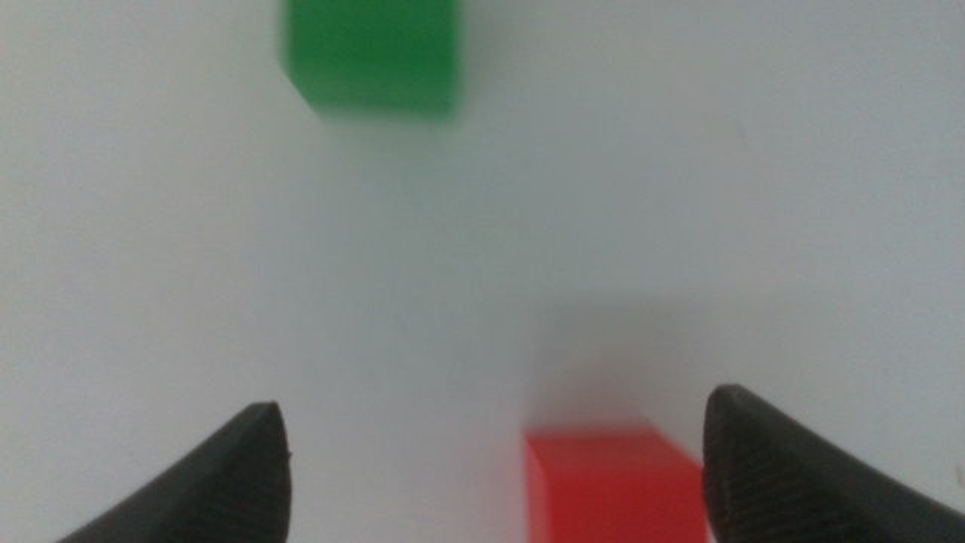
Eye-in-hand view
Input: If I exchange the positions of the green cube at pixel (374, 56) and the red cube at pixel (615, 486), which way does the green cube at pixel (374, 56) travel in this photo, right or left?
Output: right
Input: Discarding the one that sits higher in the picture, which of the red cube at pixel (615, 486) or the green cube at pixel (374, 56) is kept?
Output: the red cube
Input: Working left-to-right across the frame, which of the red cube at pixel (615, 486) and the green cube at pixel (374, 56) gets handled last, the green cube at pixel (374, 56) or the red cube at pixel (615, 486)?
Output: the red cube
